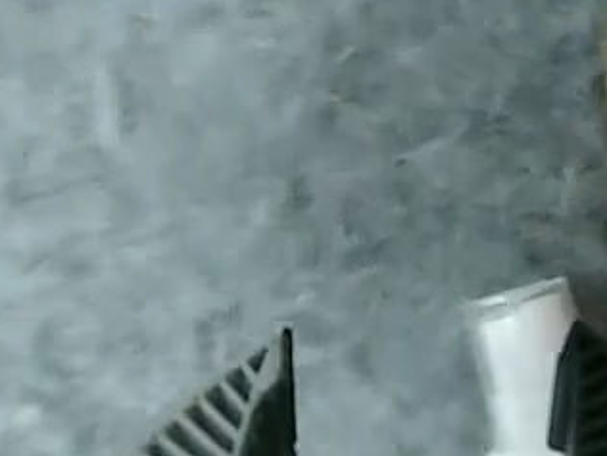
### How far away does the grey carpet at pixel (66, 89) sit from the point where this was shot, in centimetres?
15.6 centimetres

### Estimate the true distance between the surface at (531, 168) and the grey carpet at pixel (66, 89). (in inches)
3.2 inches

